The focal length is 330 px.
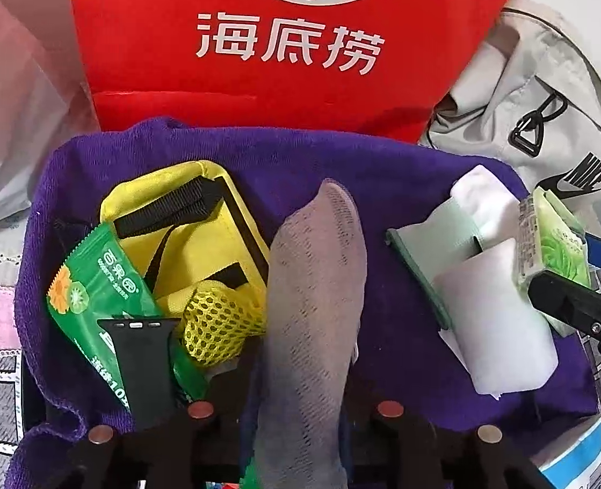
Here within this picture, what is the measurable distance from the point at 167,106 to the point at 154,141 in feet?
0.08

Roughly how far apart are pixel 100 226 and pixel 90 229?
0.05 m

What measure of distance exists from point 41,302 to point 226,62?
14.6cm

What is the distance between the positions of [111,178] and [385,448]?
0.18m

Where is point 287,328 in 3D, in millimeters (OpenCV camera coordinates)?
(-4, 27, 103)

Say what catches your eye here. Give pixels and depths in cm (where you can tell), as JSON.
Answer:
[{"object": "grey mesh drawstring pouch", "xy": [313, 320]}, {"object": "blue-white box", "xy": [573, 470]}, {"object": "red paper bag", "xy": [299, 13], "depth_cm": 13.0}, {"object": "green snack packet", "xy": [95, 288], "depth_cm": 10.5}, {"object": "purple towel", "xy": [353, 169], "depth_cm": 20.9}, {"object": "black watch strap", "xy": [144, 368], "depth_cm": 10.1}]

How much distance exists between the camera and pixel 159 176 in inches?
5.82

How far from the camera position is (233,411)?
0.08 metres

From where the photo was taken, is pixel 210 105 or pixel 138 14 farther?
pixel 210 105

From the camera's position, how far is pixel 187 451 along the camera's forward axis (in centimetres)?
6.1

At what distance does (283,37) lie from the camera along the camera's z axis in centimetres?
14.2

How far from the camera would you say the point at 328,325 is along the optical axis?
0.10 m

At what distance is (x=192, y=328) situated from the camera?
0.370 ft

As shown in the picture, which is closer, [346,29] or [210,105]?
[346,29]

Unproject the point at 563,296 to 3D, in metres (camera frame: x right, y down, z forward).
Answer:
(0.117, 0.021, 0.111)

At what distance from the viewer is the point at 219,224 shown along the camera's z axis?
0.15m

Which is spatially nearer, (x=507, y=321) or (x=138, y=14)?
(x=138, y=14)

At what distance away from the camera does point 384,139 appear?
20.4 cm
